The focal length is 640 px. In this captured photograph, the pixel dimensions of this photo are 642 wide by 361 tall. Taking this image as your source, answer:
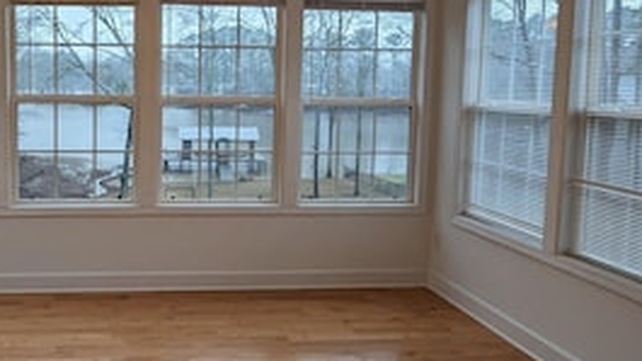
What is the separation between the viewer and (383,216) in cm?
474

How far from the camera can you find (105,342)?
3377 mm

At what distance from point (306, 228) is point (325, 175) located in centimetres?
40

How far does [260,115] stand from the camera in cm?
444

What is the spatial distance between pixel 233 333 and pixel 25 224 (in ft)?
5.18

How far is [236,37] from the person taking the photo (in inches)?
169

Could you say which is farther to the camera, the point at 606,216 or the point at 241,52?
the point at 241,52

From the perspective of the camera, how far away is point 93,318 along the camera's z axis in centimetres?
369

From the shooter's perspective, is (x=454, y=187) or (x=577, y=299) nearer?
(x=577, y=299)

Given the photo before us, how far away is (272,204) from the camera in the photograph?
4.51 m

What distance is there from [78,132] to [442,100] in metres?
2.51

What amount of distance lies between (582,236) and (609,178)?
0.35 meters

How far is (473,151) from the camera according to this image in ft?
14.7

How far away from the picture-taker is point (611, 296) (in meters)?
3.28

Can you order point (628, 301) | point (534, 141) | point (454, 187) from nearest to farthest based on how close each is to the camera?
point (628, 301) < point (534, 141) < point (454, 187)

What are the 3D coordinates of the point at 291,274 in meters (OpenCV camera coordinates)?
(-0.24, 0.65, 4.58)

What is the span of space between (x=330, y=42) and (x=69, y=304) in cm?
248

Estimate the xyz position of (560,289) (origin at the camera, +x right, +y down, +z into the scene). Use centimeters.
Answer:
(114, 53, 359)

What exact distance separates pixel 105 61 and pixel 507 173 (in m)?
2.60

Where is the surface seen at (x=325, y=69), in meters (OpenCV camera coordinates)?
(0.00, -0.78, 4.51)

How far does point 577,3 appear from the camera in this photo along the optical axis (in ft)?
11.1

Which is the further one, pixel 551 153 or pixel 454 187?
pixel 454 187

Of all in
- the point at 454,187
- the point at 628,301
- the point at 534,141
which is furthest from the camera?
the point at 454,187
